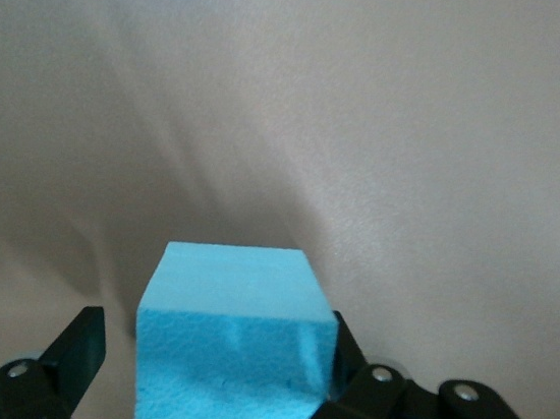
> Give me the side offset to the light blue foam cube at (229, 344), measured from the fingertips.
8 mm right.
